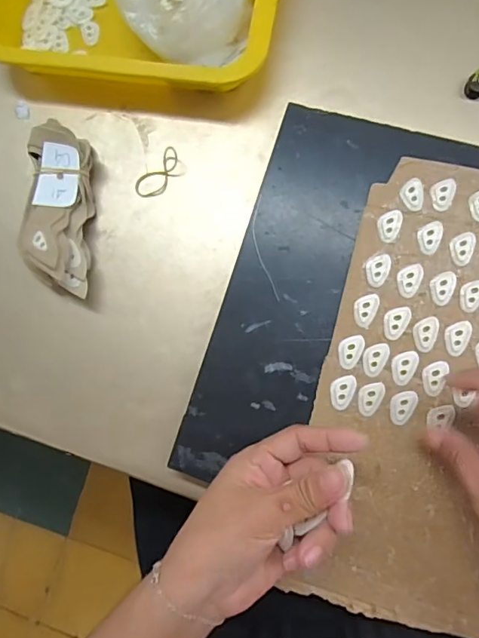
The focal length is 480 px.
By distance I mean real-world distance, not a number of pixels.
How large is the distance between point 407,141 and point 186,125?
0.606 ft

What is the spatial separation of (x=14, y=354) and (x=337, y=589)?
0.315m

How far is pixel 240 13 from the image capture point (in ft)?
1.278

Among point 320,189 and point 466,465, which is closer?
point 466,465

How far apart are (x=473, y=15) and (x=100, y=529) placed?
1151 millimetres

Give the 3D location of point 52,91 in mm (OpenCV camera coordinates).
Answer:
(-172, -210, 434)

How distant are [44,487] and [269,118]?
3.290ft

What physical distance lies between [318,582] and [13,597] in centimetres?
105.3

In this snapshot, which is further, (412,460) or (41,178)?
(41,178)

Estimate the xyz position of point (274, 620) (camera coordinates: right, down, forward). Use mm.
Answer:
(26, 225, 359)

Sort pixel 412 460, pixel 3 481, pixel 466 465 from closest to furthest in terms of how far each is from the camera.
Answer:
pixel 466 465
pixel 412 460
pixel 3 481

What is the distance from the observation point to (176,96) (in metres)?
0.416

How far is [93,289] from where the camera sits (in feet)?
1.324

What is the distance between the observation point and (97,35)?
432 mm

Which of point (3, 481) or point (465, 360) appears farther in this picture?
point (3, 481)

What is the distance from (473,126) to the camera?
38.3cm

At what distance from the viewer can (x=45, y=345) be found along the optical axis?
0.406 metres

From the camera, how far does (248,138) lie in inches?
15.92

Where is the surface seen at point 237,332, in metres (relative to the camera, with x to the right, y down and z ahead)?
(-0.001, 0.011, 0.366)

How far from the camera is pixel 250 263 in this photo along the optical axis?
36.9 centimetres

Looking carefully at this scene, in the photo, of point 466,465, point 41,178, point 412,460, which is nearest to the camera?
point 466,465

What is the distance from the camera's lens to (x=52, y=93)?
0.434m

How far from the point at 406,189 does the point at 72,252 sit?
0.268 metres
